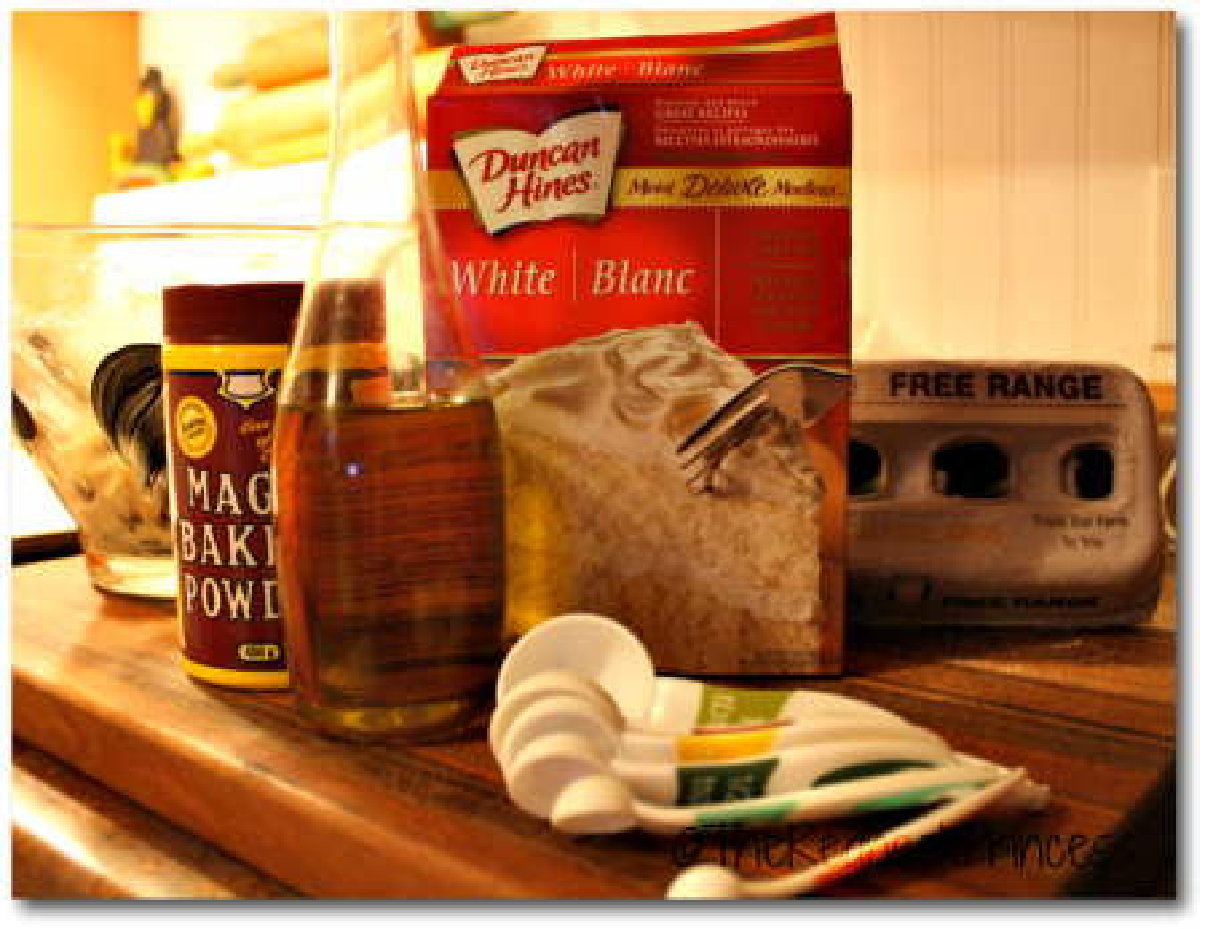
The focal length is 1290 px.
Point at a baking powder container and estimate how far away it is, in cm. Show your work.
Pixel: (228, 475)
Edges: (223, 287), (228, 684)
Apparent size = √((228 - 223)² + (684 - 287)²) = 397 px
Physical size ≈ 12.3 cm
Depth = focal length · physical size / apparent size = 1290 · 12.3 / 397 = 40.0 cm
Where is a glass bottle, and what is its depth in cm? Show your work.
Pixel: (386, 435)
Edges: (370, 12), (397, 734)
Apparent size = √((397 - 370)² + (734 - 12)²) = 723 px
Physical size ≈ 21.0 cm
Depth = focal length · physical size / apparent size = 1290 · 21.0 / 723 = 37.5 cm
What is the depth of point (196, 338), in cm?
39.5
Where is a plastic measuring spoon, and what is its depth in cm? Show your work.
Pixel: (791, 807)
Edges: (550, 817), (1000, 775)
Apparent size = √((1000 - 550)² + (817 - 775)²) = 452 px
Physical size ≈ 10.9 cm
Depth = focal length · physical size / apparent size = 1290 · 10.9 / 452 = 31.1 cm
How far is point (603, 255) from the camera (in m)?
0.417
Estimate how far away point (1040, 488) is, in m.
0.479
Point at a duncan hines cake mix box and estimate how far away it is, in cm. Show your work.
Pixel: (662, 330)
Edges: (619, 41), (710, 673)
Apparent size = √((710 - 619)² + (673 - 41)²) = 639 px
Physical size ≈ 20.6 cm
Depth = focal length · physical size / apparent size = 1290 · 20.6 / 639 = 41.6 cm
